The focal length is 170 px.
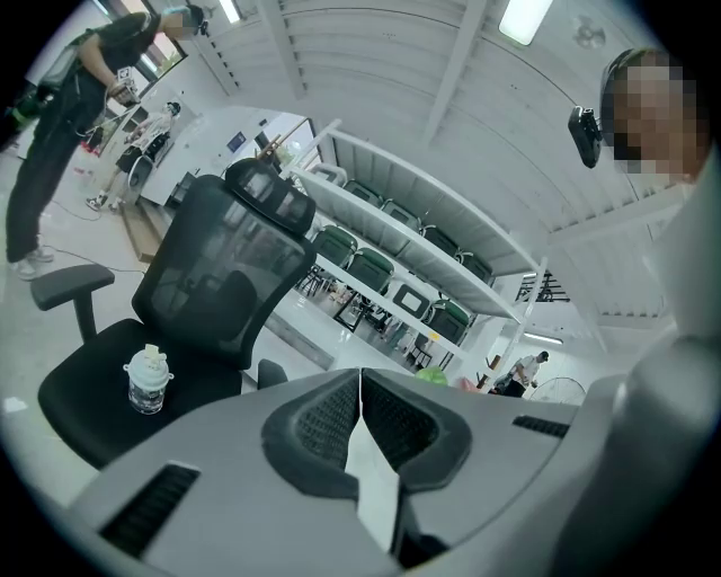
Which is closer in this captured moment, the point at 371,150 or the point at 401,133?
the point at 371,150

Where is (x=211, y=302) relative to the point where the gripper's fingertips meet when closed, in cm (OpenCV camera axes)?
(-49.1, 0.7, 34.3)

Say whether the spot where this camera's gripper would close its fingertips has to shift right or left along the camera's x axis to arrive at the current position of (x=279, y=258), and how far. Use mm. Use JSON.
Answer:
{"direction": "left", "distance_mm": 289}

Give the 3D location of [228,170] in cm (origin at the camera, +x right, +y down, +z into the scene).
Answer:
(-43.8, -38.0, 42.2)

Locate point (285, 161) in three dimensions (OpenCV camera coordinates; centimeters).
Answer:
(-230.0, -383.0, 440.7)

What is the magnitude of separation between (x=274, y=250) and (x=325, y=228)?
2.119ft

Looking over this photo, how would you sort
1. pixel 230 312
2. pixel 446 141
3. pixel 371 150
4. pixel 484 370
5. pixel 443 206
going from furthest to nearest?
pixel 446 141
pixel 443 206
pixel 371 150
pixel 484 370
pixel 230 312

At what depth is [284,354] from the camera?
1356mm

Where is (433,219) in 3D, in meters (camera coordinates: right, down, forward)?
(0.647, -0.571, 1.374)

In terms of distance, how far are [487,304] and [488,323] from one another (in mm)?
340

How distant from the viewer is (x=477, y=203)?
69.80 inches

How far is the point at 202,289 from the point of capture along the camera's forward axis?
0.436m

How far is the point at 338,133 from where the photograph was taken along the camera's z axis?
102.5cm

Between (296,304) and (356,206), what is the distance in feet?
2.816

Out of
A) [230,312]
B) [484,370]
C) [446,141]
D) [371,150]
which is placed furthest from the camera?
[446,141]

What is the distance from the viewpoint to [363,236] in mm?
1550

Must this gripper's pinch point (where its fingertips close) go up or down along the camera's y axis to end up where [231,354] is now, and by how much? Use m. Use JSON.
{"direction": "down", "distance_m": 0.191}

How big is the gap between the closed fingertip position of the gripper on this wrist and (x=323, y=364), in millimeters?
1656

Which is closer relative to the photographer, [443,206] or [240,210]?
[240,210]

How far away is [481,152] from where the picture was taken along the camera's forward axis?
1322 mm

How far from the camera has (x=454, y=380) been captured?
1304 mm

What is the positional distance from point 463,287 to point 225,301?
4.633 ft

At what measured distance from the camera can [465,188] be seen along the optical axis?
1.729 meters

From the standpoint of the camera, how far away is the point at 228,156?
2.662 metres

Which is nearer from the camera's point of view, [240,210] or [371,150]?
[240,210]

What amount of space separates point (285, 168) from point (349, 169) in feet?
2.107

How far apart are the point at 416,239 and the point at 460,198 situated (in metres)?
0.463
